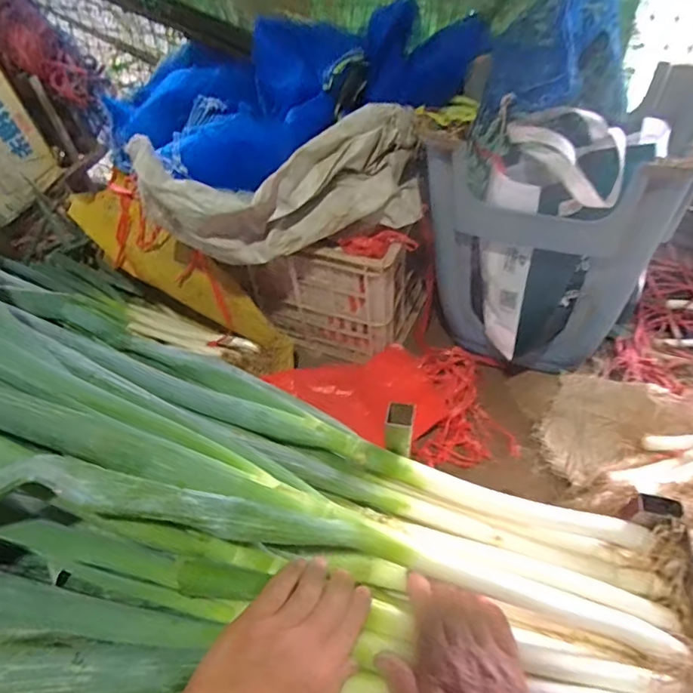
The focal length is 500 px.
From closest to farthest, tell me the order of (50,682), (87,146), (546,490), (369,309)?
(50,682) → (546,490) → (369,309) → (87,146)

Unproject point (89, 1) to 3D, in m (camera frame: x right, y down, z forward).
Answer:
(-0.608, -0.815, 1.191)

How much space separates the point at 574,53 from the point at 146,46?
1.006 m

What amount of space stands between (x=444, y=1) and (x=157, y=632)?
105.6cm

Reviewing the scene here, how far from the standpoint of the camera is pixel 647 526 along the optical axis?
48.1 cm

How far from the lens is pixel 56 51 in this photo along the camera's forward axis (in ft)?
3.864

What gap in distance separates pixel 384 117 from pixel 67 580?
2.376ft

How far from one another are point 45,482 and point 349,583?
232 mm

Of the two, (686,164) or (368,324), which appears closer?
(686,164)

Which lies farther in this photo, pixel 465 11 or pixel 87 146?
pixel 87 146

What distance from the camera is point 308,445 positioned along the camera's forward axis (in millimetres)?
486

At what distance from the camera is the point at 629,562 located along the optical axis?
1.564 feet

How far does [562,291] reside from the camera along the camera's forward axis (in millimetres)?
779

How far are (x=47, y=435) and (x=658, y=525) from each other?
529 mm

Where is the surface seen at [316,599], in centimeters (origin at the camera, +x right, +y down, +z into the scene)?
(-2.2, 18.7, 37.2)

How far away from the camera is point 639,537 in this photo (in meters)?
0.479

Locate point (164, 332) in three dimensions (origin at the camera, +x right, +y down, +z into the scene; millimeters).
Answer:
(-365, -28, 1013)

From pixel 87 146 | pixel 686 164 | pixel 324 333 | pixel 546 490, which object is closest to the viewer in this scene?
pixel 686 164

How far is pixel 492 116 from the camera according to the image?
0.796 metres

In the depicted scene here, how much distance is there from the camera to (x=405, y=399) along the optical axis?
3.116 ft

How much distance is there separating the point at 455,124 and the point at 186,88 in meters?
0.517

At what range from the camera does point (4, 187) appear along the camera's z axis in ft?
3.681

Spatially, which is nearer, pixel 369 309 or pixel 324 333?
pixel 369 309
